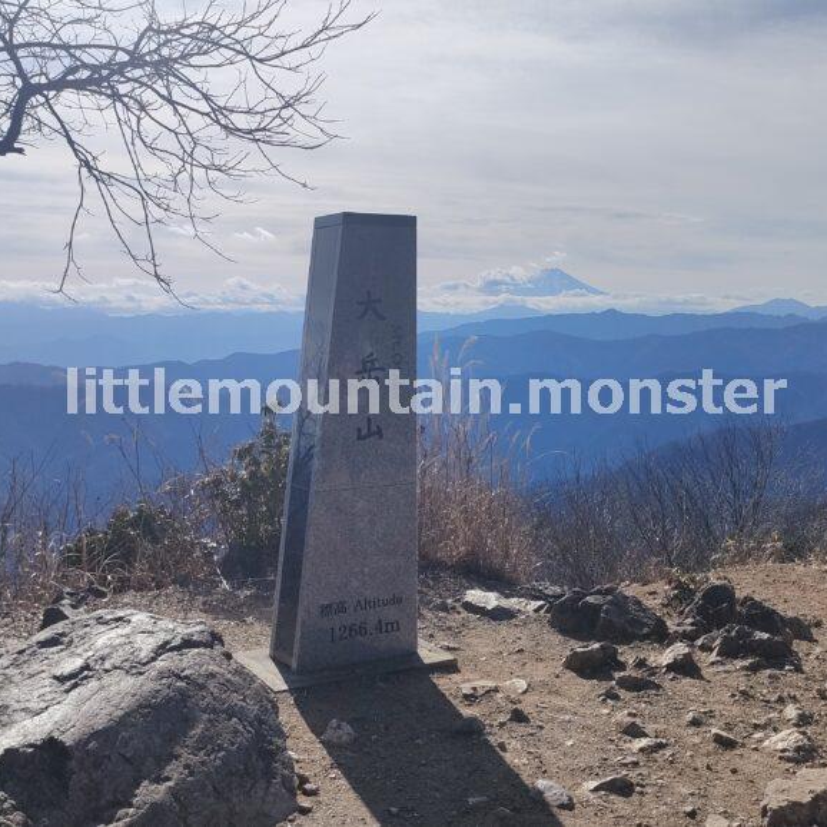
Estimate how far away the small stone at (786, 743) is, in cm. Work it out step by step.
Edges: (760, 744), (819, 754)
Actual span ≈ 22.2 cm
Apparent span = √((819 − 760)² + (754 − 744)²) = 60 px
Focal length ≈ 1110 px
Distance = focal length × actual span / apparent span = 1110 × 22.2 / 60 = 410.7 cm
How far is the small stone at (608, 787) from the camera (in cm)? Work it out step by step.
Edges: (589, 784), (635, 789)
Actual span ≈ 16.7 cm
Apparent span = √((635 − 589)² + (789 − 784)²) = 46 px
Distance = focal length × actual span / apparent span = 1110 × 16.7 / 46 = 403.0 cm
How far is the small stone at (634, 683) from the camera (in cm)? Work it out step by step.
Edges: (614, 683), (660, 686)
Actual span ≈ 20.6 cm
Apparent span = √((660 − 614)² + (686 − 683)²) = 46 px
Distance = focal length × actual span / apparent span = 1110 × 20.6 / 46 = 497.1 cm
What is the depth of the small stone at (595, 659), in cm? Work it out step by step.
Edges: (562, 666), (620, 659)
Actual span ≈ 28.3 cm
Apparent span = √((620 − 562)² + (666 − 659)²) = 58 px
Distance = focal length × actual span / apparent span = 1110 × 28.3 / 58 = 541.6 cm
